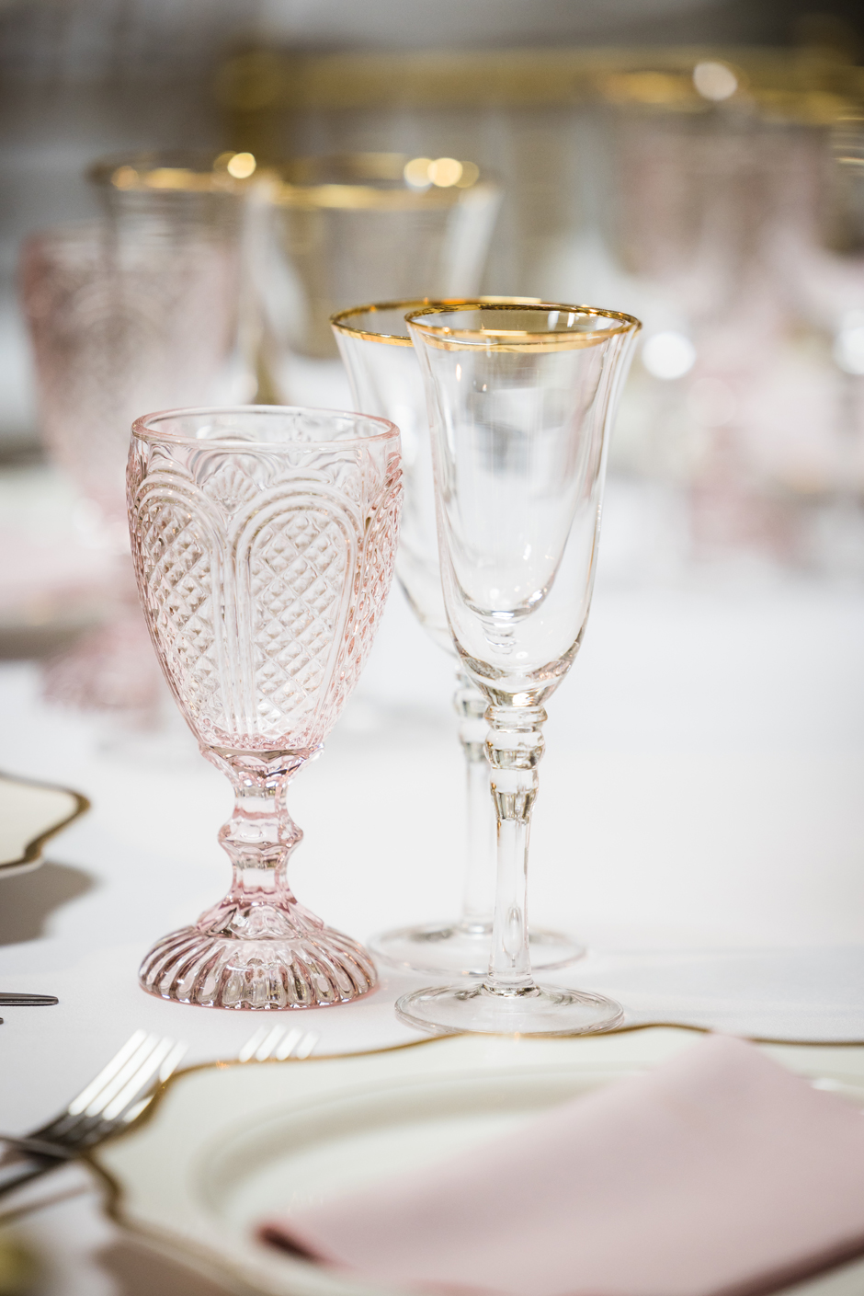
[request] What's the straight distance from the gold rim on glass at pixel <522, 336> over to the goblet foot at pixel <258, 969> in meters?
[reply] About 0.203 m, straight-line.
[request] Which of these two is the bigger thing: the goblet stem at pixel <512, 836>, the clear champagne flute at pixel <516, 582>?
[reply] The clear champagne flute is the bigger object.
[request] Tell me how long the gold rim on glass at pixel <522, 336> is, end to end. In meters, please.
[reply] Maybe 0.066 m.
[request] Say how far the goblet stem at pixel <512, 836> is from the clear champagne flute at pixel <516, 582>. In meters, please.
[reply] Estimated: 0.076 m.
